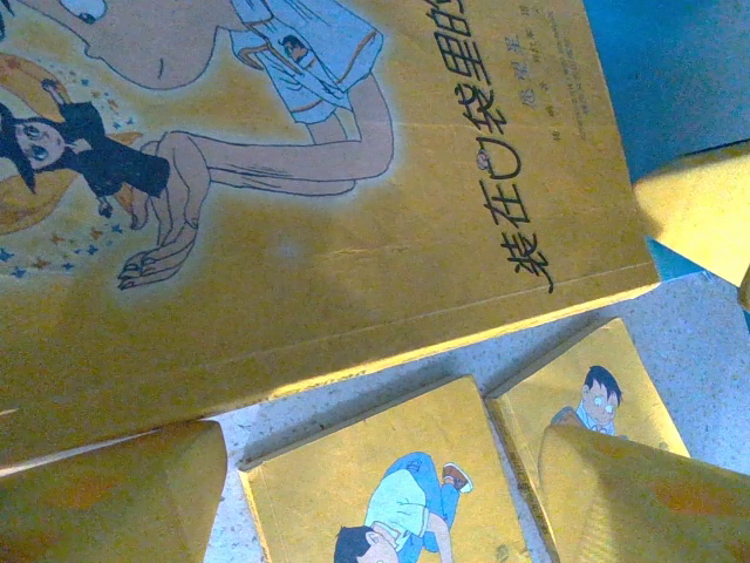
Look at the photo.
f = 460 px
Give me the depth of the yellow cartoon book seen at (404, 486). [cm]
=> 25.0 cm.
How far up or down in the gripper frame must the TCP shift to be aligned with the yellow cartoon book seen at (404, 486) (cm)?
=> Target offset 14.1 cm down.
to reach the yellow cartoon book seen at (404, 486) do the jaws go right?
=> yes
